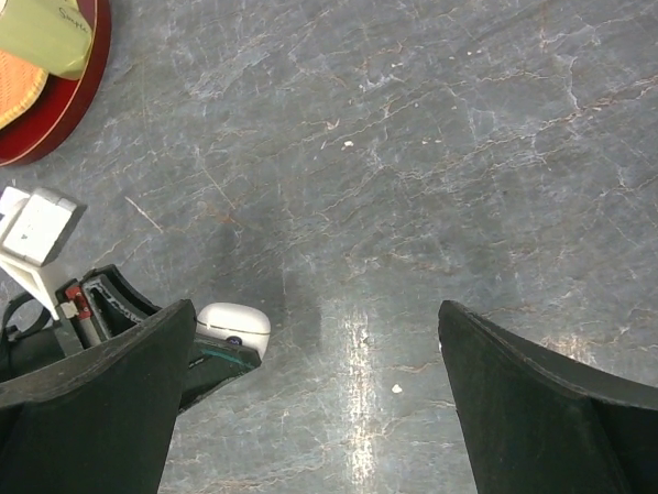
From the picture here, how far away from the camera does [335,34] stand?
0.387 metres

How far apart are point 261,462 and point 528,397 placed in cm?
33.0

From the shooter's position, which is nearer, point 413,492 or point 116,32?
point 413,492

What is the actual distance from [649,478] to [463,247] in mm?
272

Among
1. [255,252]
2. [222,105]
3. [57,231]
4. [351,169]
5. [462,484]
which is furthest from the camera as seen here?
[222,105]

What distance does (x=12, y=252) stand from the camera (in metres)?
0.235

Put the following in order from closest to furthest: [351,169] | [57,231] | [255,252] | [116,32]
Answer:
[57,231], [351,169], [255,252], [116,32]

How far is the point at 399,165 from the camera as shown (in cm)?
34.9

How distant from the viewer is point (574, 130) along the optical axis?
30.4 cm

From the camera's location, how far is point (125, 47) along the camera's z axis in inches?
19.29

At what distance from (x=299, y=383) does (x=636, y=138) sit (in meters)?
0.304

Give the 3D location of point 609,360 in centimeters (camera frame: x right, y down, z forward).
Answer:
(18.2, 7.4, 27.9)

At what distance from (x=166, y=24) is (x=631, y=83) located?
44.3 cm

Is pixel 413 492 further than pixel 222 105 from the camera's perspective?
No

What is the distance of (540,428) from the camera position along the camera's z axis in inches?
3.22

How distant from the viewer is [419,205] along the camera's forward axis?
33.9 cm

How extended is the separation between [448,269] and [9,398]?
293 mm

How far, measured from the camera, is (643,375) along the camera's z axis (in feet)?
0.890

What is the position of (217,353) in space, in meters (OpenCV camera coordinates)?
(-0.073, 0.070, 0.279)

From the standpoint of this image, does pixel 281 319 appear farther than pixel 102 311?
Yes

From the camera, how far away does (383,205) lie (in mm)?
350

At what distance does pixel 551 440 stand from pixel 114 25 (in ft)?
1.954

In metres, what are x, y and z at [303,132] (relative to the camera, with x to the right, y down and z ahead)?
(-0.023, -0.103, 0.387)
